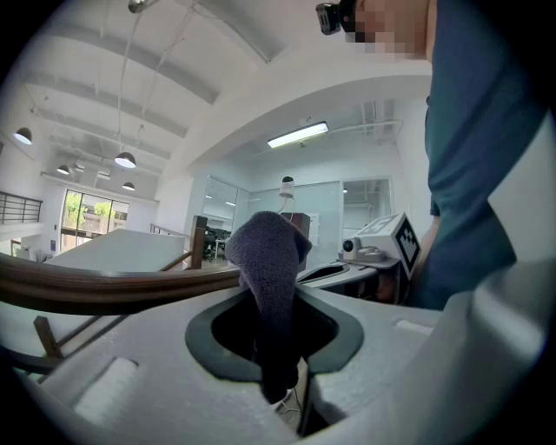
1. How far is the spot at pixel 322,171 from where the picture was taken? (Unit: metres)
About 2.69 m.
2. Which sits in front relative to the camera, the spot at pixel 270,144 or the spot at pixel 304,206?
The spot at pixel 270,144.
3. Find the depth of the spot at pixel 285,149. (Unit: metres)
About 3.15 m.
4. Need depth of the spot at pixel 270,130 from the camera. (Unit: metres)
About 1.21 m.
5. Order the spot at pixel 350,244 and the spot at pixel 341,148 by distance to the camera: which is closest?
The spot at pixel 350,244.
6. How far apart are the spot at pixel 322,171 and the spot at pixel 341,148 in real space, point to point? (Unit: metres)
About 0.69 m.
